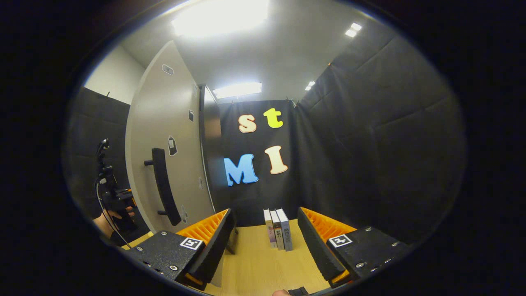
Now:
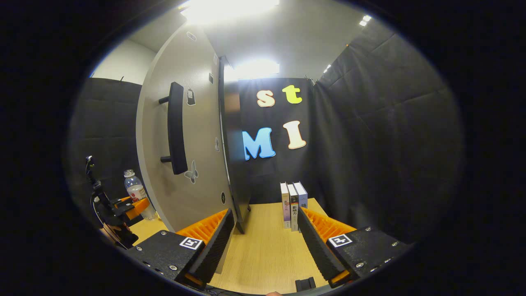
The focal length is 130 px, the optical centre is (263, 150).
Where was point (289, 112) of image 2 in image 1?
[271, 136]
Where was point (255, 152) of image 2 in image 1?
[238, 178]
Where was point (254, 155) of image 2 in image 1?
[237, 181]
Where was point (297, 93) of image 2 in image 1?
[278, 117]
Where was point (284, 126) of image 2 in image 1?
[266, 151]
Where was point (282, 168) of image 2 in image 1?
[265, 193]
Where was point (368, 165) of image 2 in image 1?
[350, 186]
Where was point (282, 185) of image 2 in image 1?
[266, 211]
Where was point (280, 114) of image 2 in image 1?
[261, 139]
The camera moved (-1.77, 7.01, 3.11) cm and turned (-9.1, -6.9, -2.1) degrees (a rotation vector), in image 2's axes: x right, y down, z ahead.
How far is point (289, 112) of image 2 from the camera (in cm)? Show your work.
In image 1: (271, 136)
Lens distortion: too large to triangulate
Estimated depth ~ 115.9 cm
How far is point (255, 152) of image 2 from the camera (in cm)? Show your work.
In image 1: (238, 178)
Lens distortion: small
Corrected for the turn = (238, 178) rotated by (9.1, 6.9, 2.1) degrees = (254, 156)
Parallax in y = 156 - 152 = 4 px, too small to triangulate
Estimated depth ~ 111.4 cm
